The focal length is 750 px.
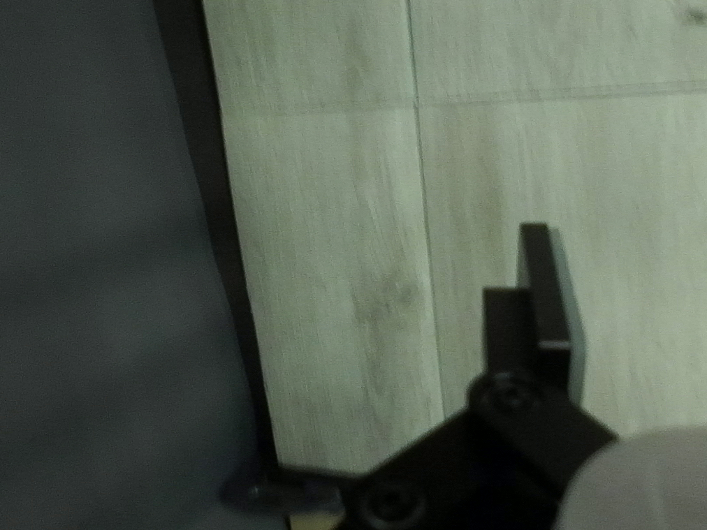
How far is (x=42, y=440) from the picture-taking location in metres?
0.512

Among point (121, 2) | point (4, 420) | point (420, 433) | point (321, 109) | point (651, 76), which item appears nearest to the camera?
point (651, 76)

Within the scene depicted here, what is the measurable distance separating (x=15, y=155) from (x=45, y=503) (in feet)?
0.727

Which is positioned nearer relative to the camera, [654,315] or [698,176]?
[698,176]

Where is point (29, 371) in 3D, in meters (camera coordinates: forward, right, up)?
(0.509, -0.200, -0.067)

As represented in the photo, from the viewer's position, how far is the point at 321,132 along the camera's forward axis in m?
0.537

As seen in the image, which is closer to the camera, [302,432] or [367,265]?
[367,265]

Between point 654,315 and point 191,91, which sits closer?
point 654,315

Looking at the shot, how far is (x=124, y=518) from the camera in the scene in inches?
21.89

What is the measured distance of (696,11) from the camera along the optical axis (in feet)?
1.304

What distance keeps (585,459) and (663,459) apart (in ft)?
0.060

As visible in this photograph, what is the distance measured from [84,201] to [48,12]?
13.3 cm

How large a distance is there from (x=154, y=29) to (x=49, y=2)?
94 mm

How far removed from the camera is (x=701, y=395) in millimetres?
458

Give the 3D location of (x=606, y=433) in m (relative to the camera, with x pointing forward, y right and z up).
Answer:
(0.095, 0.033, -0.022)

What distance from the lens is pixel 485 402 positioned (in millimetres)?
104

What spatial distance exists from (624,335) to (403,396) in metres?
0.176

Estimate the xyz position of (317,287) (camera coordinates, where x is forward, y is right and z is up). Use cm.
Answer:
(57.7, -2.5, -1.7)

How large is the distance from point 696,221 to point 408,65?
8.19 inches

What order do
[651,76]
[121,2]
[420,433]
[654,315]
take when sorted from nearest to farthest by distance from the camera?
1. [651,76]
2. [654,315]
3. [420,433]
4. [121,2]

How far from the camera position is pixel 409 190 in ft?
1.696

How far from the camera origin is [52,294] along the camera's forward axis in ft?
1.737

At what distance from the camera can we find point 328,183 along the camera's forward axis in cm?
54.6
